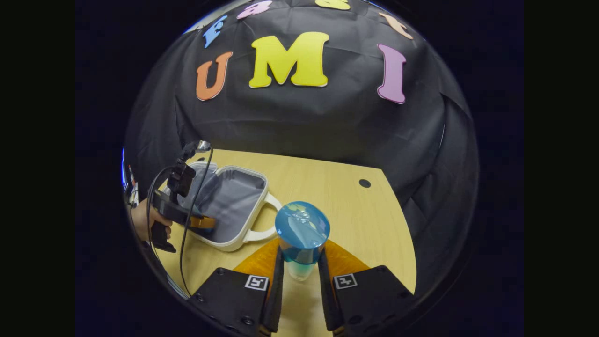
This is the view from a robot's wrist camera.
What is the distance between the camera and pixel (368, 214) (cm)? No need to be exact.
49

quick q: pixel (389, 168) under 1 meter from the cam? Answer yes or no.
yes

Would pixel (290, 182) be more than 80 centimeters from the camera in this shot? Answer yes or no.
no

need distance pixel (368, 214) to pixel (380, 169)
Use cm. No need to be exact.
39

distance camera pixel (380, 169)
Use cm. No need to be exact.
76

